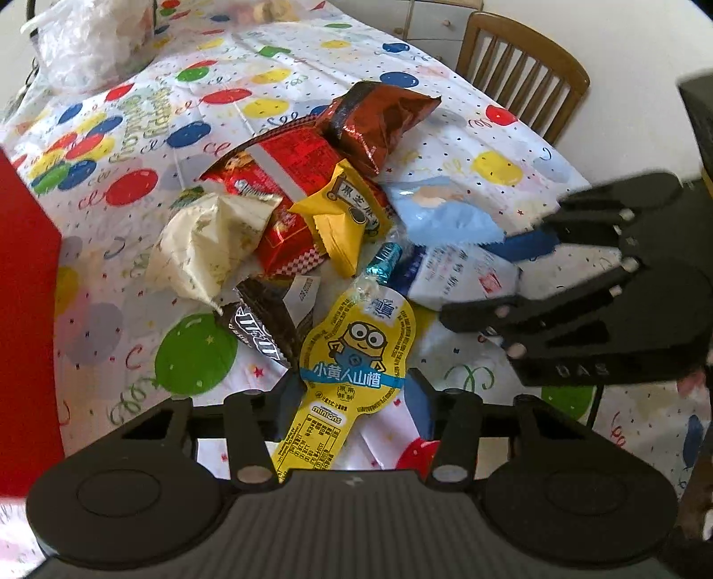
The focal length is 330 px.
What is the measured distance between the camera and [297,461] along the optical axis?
13.5cm

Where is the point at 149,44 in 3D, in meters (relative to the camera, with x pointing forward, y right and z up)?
(0.345, -0.331, 0.410)

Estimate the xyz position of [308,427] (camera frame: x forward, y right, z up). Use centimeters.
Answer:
(14.5, -2.1, -6.0)

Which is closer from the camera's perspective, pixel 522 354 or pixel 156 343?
pixel 522 354

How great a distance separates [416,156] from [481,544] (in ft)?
0.914

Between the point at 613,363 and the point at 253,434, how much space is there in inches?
4.38

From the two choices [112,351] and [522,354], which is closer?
[522,354]

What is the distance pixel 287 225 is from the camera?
18.9 centimetres

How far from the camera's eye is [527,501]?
0.156 feet

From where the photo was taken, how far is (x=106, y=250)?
0.195 meters

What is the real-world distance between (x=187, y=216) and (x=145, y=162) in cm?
15.1

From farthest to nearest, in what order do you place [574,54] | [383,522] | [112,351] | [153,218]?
[574,54], [153,218], [112,351], [383,522]

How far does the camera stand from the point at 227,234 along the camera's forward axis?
0.540ft

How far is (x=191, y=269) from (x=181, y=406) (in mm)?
82

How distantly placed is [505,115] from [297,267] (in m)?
0.318

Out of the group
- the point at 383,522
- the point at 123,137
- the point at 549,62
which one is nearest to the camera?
the point at 383,522

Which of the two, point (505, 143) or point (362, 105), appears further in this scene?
point (505, 143)

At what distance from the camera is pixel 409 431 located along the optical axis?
16.1 centimetres

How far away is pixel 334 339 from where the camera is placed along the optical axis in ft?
0.546

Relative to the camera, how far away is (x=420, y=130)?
28.4 centimetres

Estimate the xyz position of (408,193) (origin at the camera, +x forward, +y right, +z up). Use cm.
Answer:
(21.7, 3.8, 7.0)

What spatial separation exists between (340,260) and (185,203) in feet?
0.389

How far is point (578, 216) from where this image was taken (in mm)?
149
